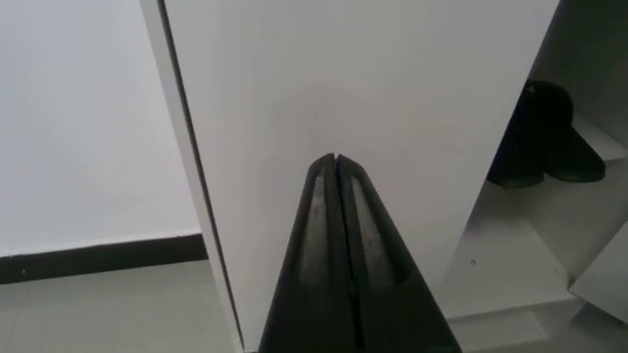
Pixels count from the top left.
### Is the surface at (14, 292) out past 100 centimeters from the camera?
no

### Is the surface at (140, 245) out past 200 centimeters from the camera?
no

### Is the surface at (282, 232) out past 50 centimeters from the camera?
no

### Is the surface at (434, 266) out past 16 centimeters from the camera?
yes

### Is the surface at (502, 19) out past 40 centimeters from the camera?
no

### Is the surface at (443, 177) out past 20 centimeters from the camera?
yes

